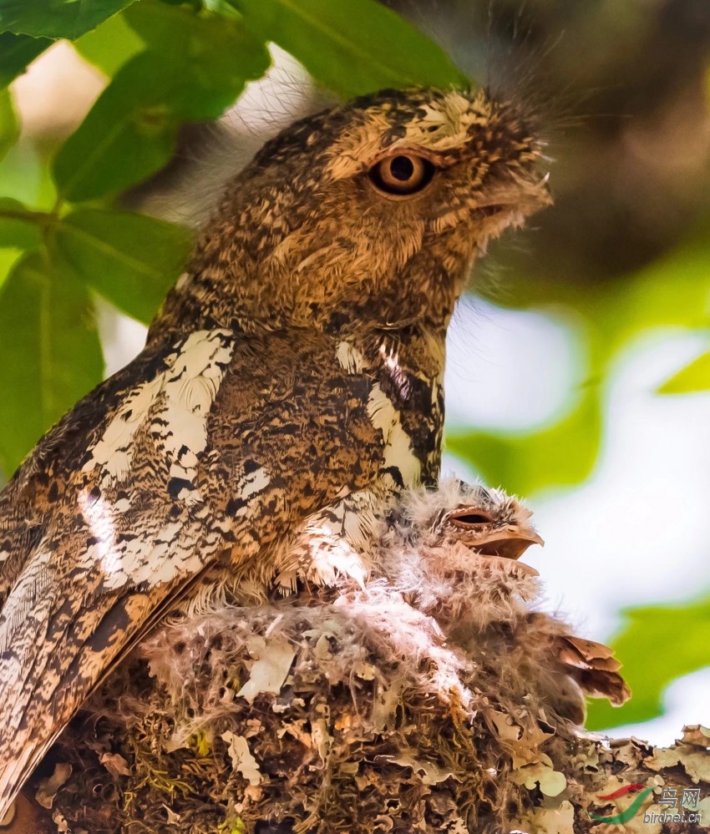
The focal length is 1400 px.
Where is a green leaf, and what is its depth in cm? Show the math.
Location: (157, 101)
Edges: (62, 194), (237, 24)
Apparent span = √((237 − 62)² + (194 − 24)²) = 244 px
True span ≈ 5.0 cm
Distance = focal length × true span / apparent span = 1400 × 5.0 / 244 = 28.7 cm
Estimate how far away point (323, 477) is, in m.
0.242
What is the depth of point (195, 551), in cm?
23.1
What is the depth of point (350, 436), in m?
0.246
